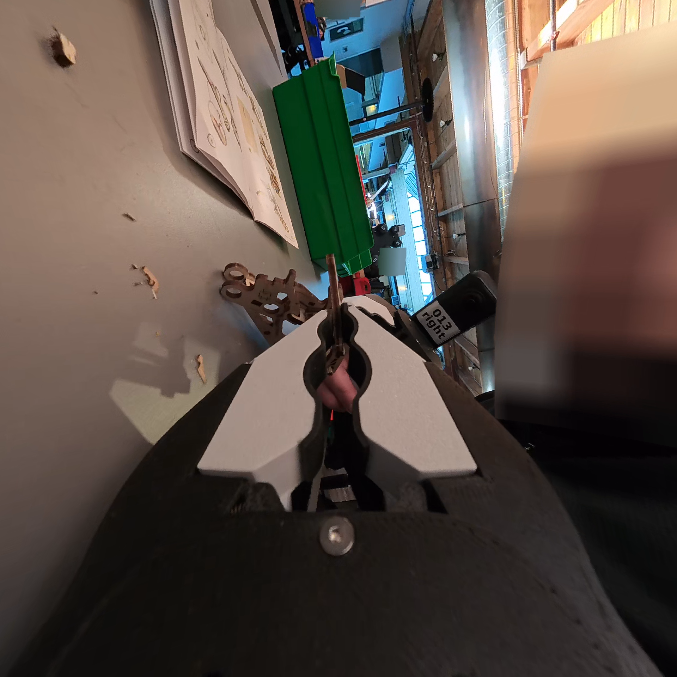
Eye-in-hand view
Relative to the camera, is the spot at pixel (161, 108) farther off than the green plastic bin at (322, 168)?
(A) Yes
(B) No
(B)
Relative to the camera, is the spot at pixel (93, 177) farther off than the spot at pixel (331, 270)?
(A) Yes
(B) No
(B)
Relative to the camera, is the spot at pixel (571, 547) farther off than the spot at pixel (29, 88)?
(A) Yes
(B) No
(B)
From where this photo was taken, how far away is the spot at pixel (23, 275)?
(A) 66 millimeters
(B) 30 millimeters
(A)
